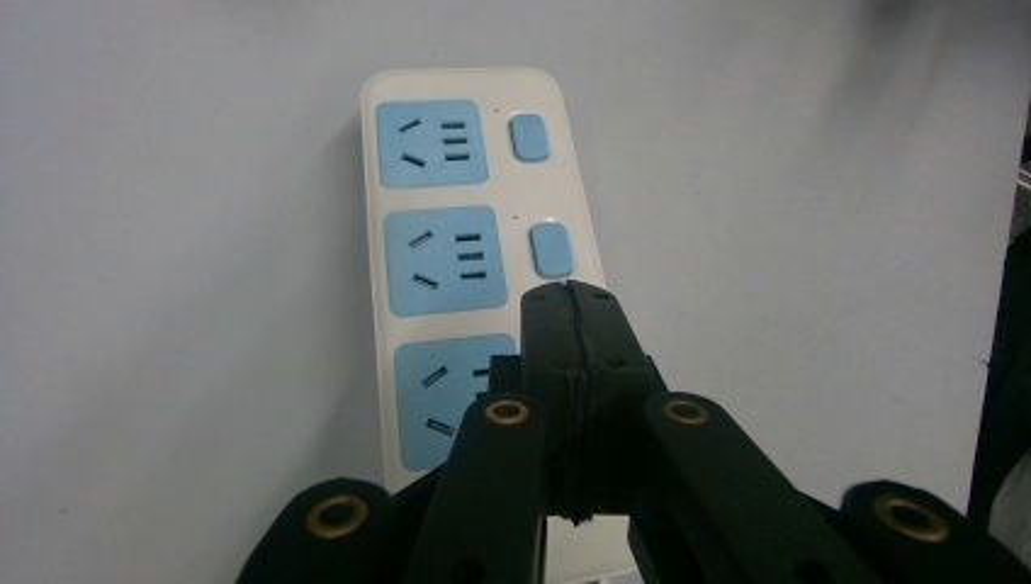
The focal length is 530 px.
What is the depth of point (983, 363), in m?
0.206
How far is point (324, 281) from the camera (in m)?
0.184
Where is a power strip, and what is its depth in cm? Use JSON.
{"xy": [482, 232], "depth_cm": 16.6}
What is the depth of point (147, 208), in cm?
18.6
